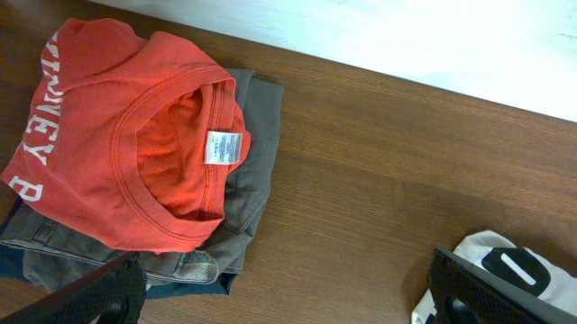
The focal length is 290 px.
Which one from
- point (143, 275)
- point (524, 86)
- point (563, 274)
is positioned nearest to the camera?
point (143, 275)

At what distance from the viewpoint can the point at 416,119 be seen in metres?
0.424

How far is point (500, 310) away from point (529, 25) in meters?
0.345

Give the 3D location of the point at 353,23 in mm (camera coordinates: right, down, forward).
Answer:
(77, -167, 350)

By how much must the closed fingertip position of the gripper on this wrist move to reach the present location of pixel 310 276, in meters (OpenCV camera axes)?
(0.028, 0.114, 0.281)

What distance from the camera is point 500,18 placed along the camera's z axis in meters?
0.292

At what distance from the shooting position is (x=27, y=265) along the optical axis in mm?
291

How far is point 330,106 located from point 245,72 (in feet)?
0.420

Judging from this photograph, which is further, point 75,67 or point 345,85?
point 345,85

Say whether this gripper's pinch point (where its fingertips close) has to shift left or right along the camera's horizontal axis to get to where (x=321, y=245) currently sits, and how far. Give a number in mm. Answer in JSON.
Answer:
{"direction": "right", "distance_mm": 43}

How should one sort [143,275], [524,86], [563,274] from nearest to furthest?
1. [143,275]
2. [563,274]
3. [524,86]

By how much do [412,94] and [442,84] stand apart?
0.147 ft

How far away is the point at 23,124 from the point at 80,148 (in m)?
0.199

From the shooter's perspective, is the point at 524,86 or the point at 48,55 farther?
the point at 524,86

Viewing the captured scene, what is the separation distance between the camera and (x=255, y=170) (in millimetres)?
337

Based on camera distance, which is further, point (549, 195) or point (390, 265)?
point (549, 195)

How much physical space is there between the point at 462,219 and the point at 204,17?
45.6cm

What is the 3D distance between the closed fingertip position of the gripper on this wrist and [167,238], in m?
0.218

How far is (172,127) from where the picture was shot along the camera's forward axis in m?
0.310

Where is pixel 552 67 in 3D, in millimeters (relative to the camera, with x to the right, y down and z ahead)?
(309, -112, 341)

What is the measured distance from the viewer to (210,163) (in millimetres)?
296

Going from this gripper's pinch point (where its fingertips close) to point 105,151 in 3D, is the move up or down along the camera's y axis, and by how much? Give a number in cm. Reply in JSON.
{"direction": "up", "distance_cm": 4.4}

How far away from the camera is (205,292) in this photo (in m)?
0.329

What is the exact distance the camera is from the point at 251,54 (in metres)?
0.428

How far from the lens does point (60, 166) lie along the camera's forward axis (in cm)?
27.8

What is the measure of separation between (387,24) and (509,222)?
0.319 m

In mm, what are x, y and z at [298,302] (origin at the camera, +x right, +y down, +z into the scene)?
(12, 178, 370)
